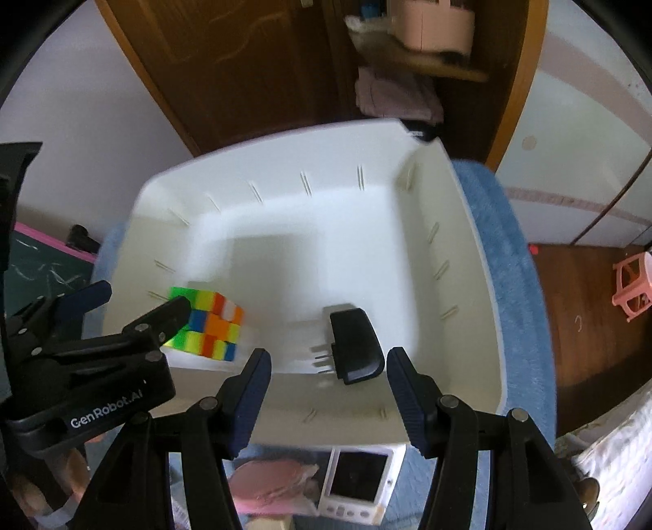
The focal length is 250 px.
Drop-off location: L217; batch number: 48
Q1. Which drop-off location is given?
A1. The drop-off location is L217.

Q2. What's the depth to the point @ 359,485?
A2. 5.9 in

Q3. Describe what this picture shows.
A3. A black robot gripper is positioned over a white plastic tub on a blue surface, with a colourful puzzle cube and a black plug adapter inside the tub.

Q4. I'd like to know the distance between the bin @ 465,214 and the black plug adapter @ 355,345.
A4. 4.8 in

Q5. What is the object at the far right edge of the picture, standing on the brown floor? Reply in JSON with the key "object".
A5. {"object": "pink plastic stool"}

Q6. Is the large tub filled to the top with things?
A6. No, it is mostly empty.

